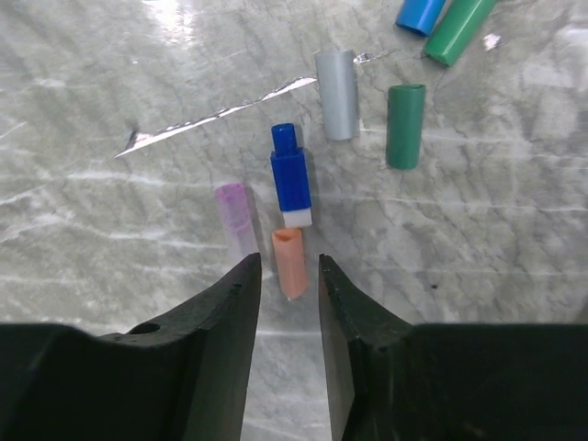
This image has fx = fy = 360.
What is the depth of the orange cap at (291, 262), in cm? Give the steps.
Actual size ≈ 1.2 cm
Edge pixels: (277, 265), (304, 261)
Size in pixels = √((304 − 277)² + (265 − 261)²) = 27 px
Depth = focal length × actual size / size in pixels = 360 × 1.2 / 27 = 16.0 cm
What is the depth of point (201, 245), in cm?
16.5
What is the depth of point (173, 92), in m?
0.14
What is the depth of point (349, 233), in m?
0.16
